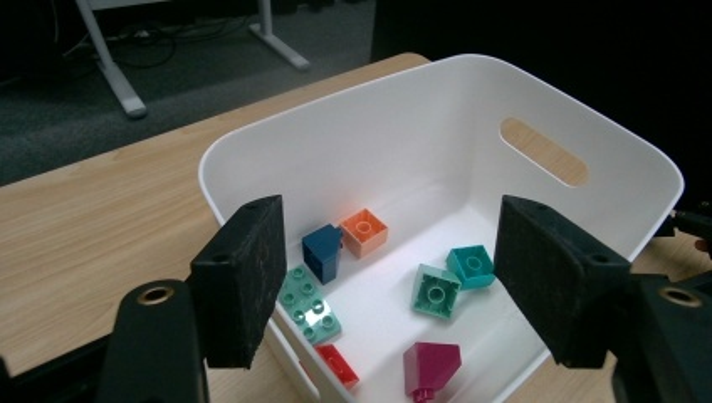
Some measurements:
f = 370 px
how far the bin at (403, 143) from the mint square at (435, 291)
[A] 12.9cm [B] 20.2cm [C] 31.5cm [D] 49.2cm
A
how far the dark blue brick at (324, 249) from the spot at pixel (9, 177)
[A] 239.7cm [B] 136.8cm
B
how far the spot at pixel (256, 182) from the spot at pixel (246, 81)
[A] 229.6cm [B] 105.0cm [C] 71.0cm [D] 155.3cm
D
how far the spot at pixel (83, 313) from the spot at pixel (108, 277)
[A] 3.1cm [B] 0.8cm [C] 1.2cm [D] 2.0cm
A
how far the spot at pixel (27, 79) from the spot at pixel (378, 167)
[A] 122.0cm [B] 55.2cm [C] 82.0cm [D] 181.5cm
D
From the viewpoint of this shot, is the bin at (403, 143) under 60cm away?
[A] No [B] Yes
B
